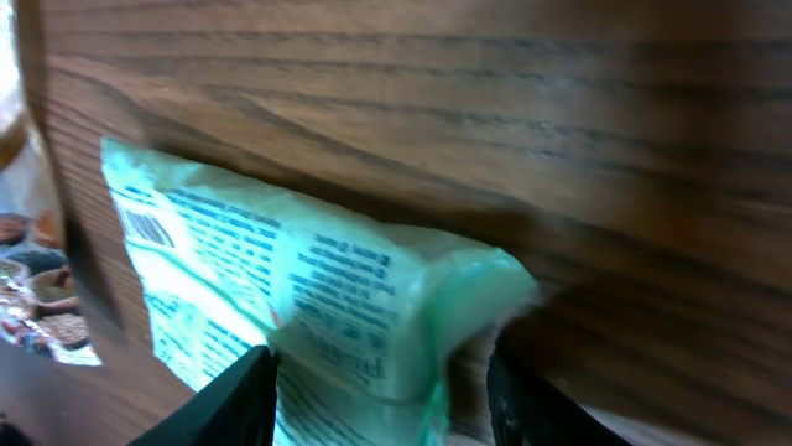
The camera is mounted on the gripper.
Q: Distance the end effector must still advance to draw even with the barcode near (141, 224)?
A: 3cm
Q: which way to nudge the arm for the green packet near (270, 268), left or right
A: left
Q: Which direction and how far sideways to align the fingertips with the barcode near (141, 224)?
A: 7cm to the left
